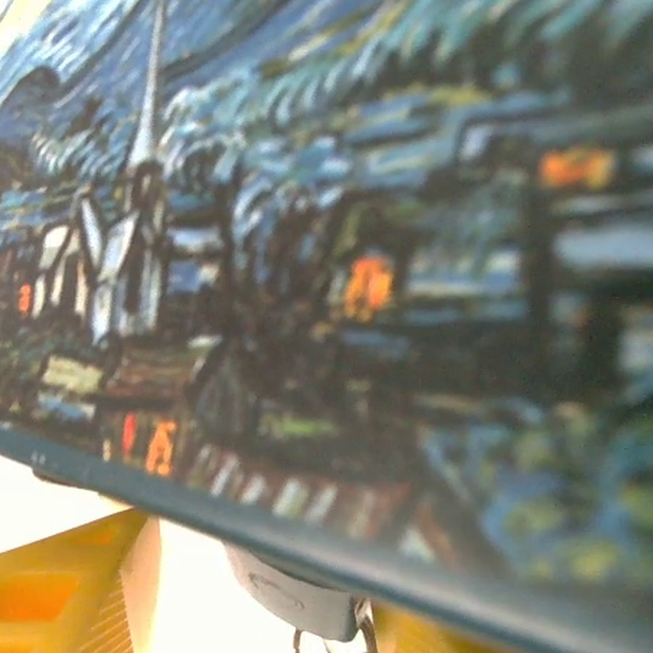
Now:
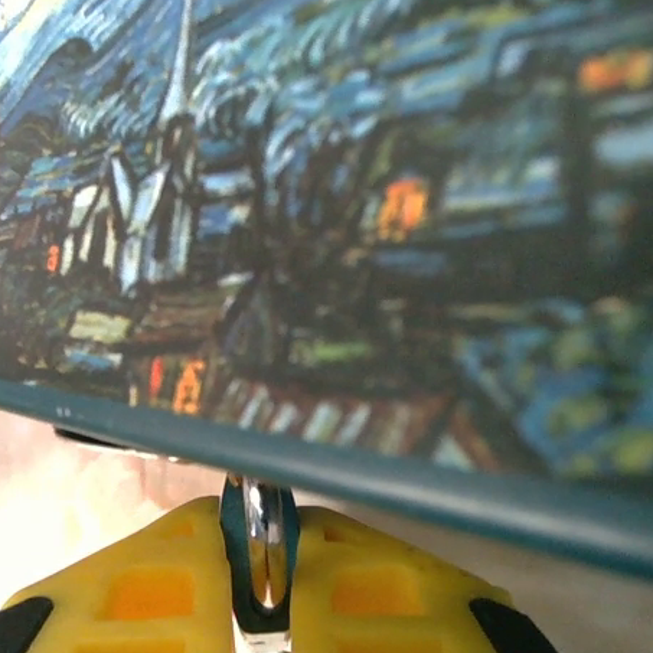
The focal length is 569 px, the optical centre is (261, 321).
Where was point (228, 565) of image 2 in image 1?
moved
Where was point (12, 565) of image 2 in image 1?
out of view
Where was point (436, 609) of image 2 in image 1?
moved
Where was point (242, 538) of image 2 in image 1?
moved
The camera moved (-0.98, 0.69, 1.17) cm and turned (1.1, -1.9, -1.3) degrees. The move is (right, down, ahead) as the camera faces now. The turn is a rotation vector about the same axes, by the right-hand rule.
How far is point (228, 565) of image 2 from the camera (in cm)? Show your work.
Match in image 1: it moved, so can't triangulate
Depth by eye ≈ 7.1 cm
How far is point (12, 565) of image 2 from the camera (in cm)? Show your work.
Match in image 1: out of view, so can't triangulate
Depth by eye ≈ 19.7 cm
